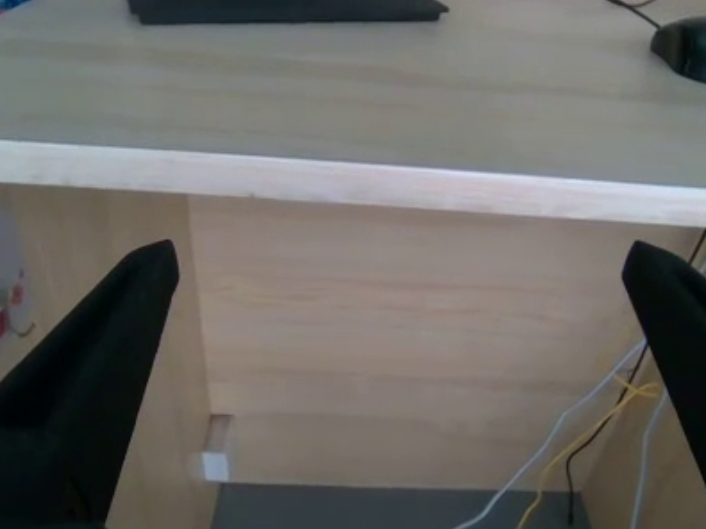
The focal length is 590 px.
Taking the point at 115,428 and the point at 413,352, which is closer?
the point at 115,428

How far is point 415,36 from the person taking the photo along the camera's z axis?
382mm

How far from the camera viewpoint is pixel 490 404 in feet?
3.27

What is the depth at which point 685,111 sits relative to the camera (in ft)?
1.00

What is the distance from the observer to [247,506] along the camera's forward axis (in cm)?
108.4

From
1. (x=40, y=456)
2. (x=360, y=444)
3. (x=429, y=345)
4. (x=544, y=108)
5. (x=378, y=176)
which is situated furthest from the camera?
(x=360, y=444)

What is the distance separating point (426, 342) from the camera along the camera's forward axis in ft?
3.01

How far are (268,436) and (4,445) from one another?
1.02m

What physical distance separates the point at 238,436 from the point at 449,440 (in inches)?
15.13

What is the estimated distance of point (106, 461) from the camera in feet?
0.30

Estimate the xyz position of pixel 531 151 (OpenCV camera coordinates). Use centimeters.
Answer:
(7.2, -4.6, 23.7)

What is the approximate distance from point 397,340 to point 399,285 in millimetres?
111

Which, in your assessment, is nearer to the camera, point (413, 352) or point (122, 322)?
point (122, 322)

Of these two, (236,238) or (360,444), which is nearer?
(236,238)

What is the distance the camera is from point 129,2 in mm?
361

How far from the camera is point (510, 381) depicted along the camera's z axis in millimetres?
966

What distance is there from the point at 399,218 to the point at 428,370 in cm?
29.6

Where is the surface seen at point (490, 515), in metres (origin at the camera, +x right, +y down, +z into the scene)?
(0.261, 0.481, 1.091)

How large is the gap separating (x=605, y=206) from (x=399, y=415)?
2.779 ft

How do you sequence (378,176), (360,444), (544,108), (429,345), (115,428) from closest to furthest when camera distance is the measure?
(115,428), (378,176), (544,108), (429,345), (360,444)

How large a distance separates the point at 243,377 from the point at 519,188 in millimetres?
804

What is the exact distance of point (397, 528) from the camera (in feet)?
3.52

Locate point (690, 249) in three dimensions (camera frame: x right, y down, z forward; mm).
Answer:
(476, -21, 811)
